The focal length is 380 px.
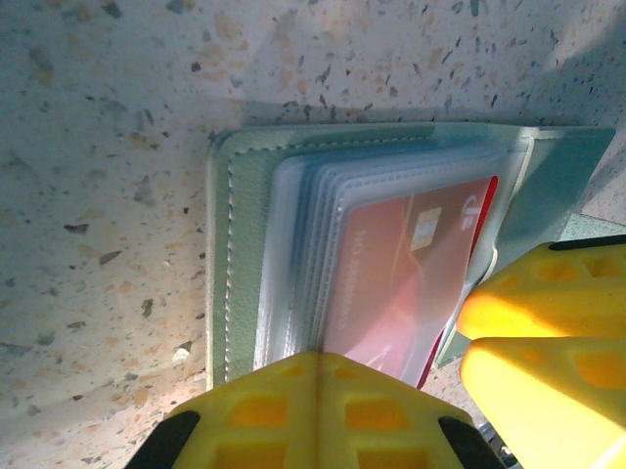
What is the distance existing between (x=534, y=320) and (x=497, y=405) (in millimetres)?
30

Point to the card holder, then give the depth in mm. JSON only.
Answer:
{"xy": [240, 244], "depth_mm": 74}

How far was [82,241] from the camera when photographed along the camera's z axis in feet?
0.20

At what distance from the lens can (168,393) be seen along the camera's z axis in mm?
89

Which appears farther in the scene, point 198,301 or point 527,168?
point 527,168

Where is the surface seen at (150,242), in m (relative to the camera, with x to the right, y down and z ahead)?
(-0.030, 0.002, 0.069)

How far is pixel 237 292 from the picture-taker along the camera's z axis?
0.258 ft

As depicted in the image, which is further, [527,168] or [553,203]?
[553,203]

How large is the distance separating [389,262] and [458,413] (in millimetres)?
36

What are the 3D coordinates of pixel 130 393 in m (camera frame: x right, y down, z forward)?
(-0.040, 0.035, 0.083)

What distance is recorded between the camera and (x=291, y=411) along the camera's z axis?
65 mm

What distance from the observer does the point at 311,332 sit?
0.281 ft

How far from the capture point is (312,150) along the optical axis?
7.4cm

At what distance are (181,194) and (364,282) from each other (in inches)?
1.73

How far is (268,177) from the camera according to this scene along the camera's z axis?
70mm

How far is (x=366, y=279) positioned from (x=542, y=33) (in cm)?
8.6

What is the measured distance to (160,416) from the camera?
0.09m

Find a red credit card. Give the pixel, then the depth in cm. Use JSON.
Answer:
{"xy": [401, 264], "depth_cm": 9.3}

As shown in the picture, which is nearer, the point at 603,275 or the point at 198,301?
the point at 198,301
